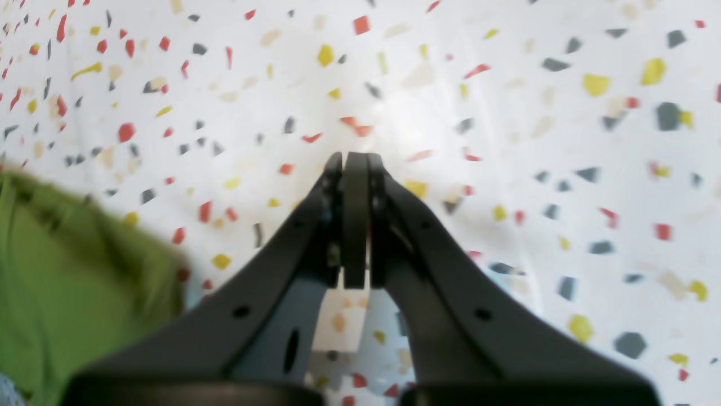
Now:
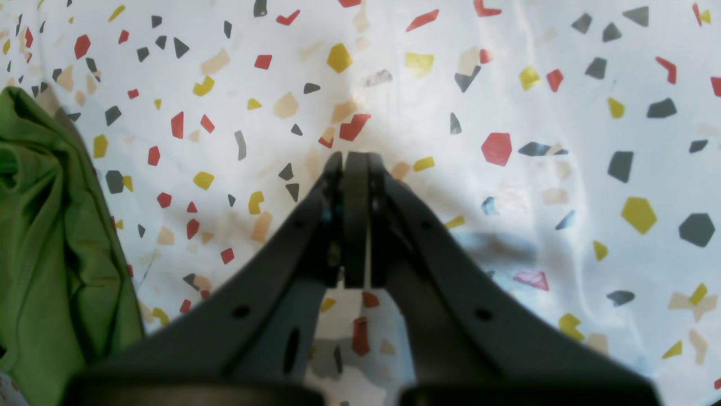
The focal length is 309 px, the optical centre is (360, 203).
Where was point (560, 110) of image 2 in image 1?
[526, 239]
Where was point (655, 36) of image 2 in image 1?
[599, 191]
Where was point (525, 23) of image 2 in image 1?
[501, 169]
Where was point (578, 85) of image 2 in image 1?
[540, 221]
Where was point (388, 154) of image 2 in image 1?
hidden
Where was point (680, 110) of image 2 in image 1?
[618, 250]
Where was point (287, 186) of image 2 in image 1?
hidden
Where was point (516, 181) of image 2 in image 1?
hidden
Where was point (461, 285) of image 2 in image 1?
on the gripper
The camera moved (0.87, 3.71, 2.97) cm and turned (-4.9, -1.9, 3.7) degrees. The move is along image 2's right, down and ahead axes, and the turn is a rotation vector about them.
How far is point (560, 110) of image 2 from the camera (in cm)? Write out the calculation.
Match in image 1: (526, 239)
Lens distortion: small
Without the rotation = (526, 239) rotated by (4.9, 1.9, -3.7) degrees = (540, 202)
Parallax in y = 202 - 110 = 92 px
Pixels from centre = 202 - 203 = -1 px
Depth = (focal length * move down - pixels from centre * move ahead) / parallax = (309 * 3.71 - (-1) * 2.97) / 92 = (1146.39 - (-2.97)) / 92 = 1149.36 / 92 = 12.5 cm
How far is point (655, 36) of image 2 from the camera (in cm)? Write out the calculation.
Match in image 1: (599, 191)
Lens distortion: small
Without the rotation = (599, 191) rotated by (4.9, 1.9, -3.7) degrees = (616, 147)
Parallax in y = 147 - 36 = 111 px
Pixels from centre = 147 - 203 = -56 px
Depth = (focal length * move down - pixels from centre * move ahead) / parallax = (309 * 3.71 - (-56) * 2.97) / 111 = (1146.39 - (-166.32)) / 111 = 1312.71 / 111 = 11.8 cm
